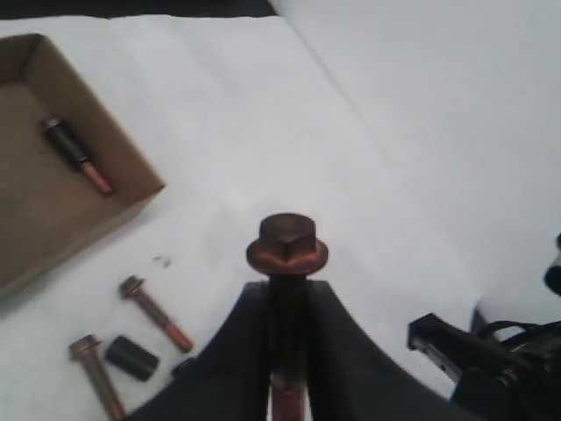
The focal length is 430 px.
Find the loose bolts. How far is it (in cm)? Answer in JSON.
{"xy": [155, 311], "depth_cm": 36.5}
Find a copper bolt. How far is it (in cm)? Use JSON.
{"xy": [287, 246], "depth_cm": 9.6}
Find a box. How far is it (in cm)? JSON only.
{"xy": [131, 167], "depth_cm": 37.8}
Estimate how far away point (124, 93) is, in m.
0.516
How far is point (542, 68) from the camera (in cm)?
58.3
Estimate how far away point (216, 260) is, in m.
0.466
